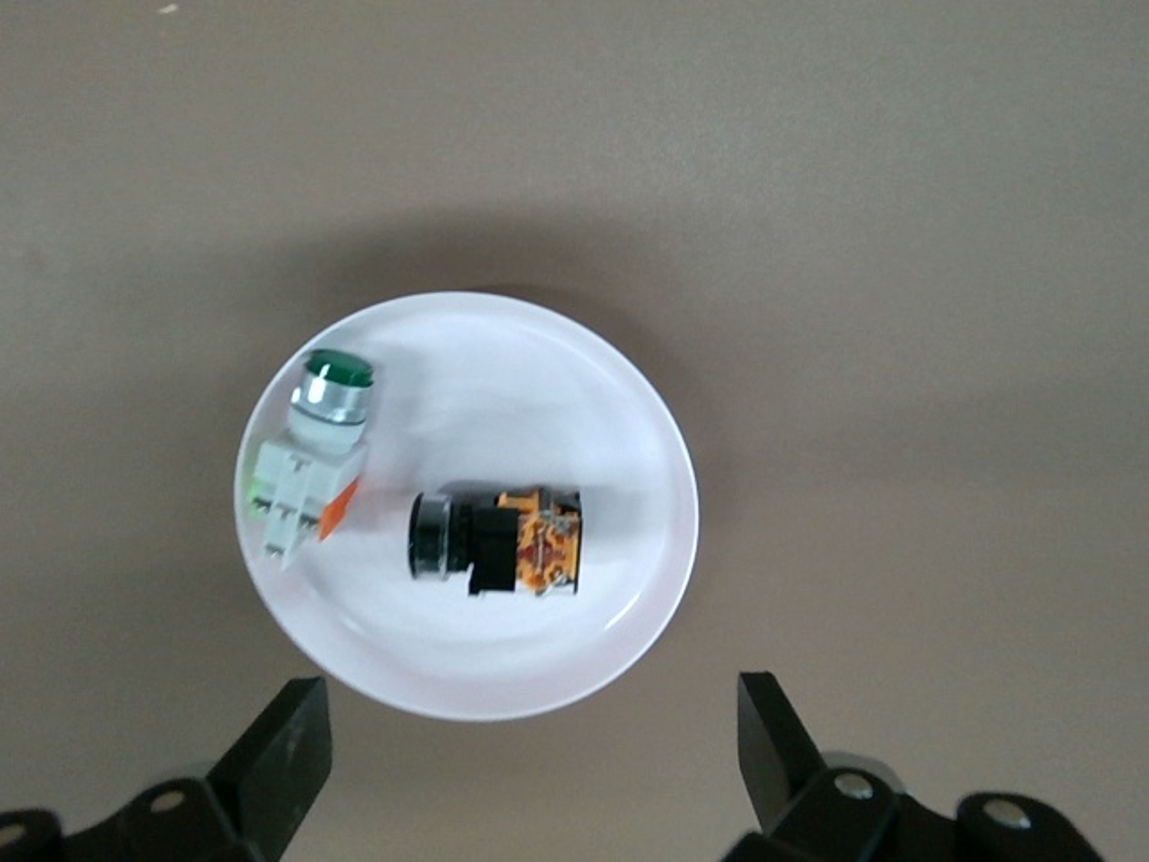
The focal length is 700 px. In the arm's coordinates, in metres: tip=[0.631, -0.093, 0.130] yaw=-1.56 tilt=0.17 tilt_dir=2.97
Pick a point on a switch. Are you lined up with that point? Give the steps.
Switch: pixel (499, 543)
Where the gripper would land: (557, 499)
Offset right in the picture ≈ -0.022 m
Offset up in the picture ≈ -0.014 m
Picture right, in the arm's axes = (cos(yaw), sin(yaw)) = (cos(-1.56), sin(-1.56)) = (0.011, -1.000)
Picture up, in the arm's axes = (-sin(yaw), cos(yaw)) = (1.000, 0.011)
Move = offset right × picture right + offset up × picture up = -0.022 × (0.011, -1.000) + (-0.014) × (1.000, 0.011) = (-0.014, 0.022) m
New position = tip + move = (0.631, -0.093) + (-0.014, 0.022) = (0.617, -0.071) m
Distance to move = √((-0.014)² + 0.022²) = 0.026 m
Lined up (within 0.02 m)? 0.026 ≥ 0.02, so no
